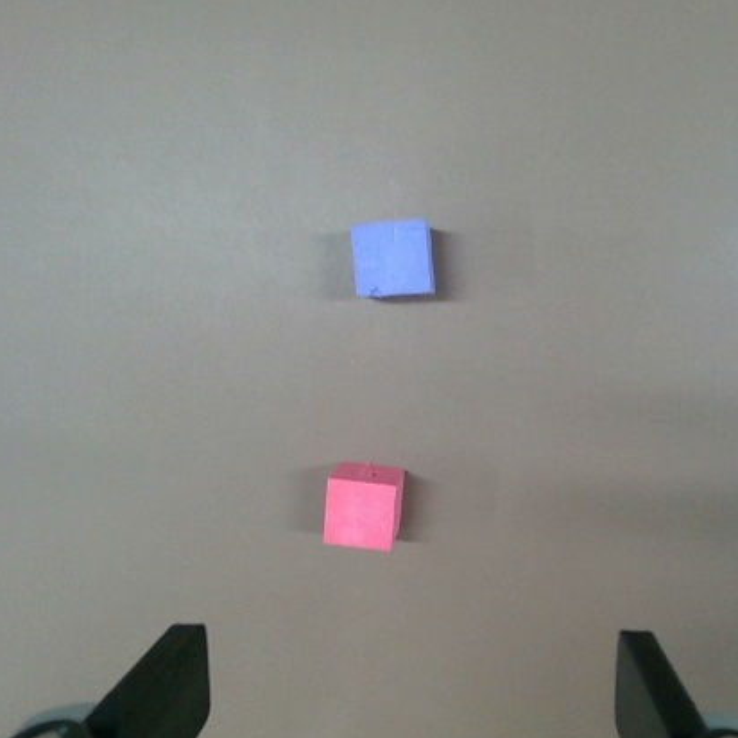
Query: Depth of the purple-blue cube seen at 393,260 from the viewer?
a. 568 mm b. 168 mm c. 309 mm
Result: a. 568 mm
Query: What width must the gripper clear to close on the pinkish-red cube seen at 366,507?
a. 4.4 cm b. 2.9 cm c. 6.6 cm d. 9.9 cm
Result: c. 6.6 cm
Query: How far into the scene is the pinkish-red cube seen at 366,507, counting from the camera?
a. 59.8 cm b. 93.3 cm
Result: a. 59.8 cm
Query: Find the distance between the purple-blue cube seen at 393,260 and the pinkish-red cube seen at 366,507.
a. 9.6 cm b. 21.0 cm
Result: b. 21.0 cm
